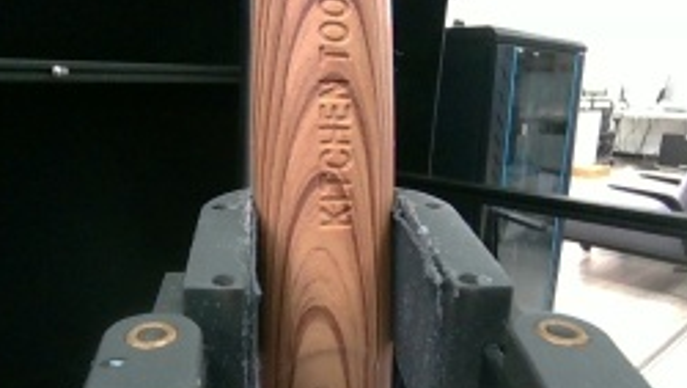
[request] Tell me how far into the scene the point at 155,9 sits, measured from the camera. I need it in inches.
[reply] The point at 155,9 sits about 47.2 inches away.
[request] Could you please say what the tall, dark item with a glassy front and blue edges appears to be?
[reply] A cabinet
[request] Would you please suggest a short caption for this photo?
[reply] Gripper holding a wood-grain kitchen tool handle
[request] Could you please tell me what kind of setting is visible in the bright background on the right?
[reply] An indoor room, possibly an office or lab
